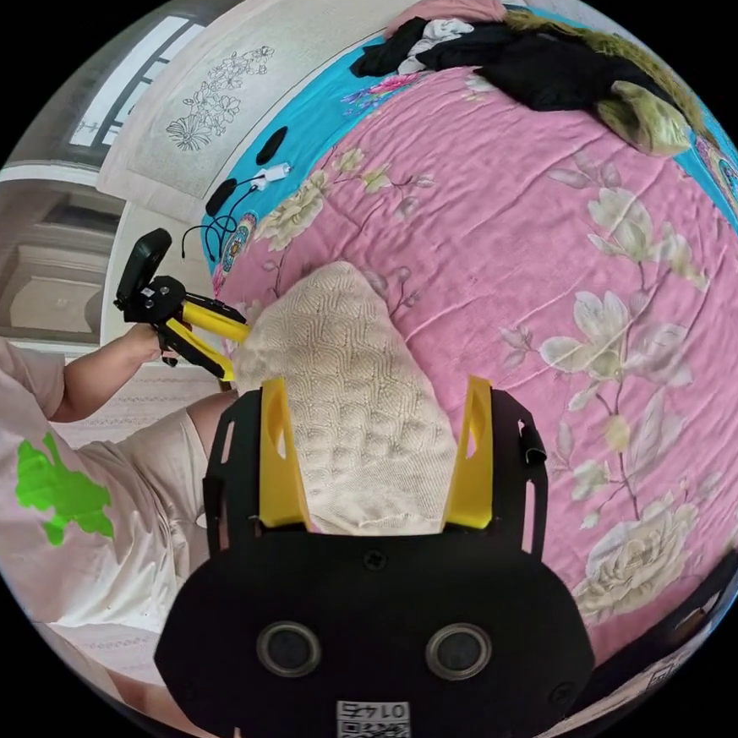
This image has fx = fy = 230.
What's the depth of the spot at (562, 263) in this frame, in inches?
Approximately 6.8 inches.
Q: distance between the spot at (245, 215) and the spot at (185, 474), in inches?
Close to 25.6 inches.
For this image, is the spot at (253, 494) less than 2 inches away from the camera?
nope
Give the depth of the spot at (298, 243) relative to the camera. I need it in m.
Its depth is about 0.356 metres.
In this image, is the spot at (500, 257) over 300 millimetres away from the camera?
nope
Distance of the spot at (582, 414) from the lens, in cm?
Around 16.7 centimetres.
